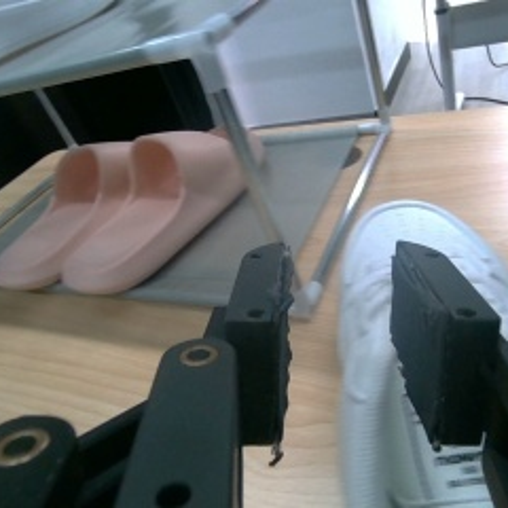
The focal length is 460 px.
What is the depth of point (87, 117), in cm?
160.4
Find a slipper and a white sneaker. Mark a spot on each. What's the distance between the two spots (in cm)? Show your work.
Slipper: pixel (92, 183), depth ≈ 49.4 cm
White sneaker: pixel (396, 473), depth ≈ 17.0 cm
Offset in the image plane ≈ 30.4 cm
Depth offset = 49.4 - 17.0 = 32.4 cm
Total distance = sqrt(offset in the image plane^2 + depth offset^2) = sqrt(30.4^2 + 32.4^2) = 44.4 cm
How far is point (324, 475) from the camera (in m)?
0.235
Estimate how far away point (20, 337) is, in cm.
39.6
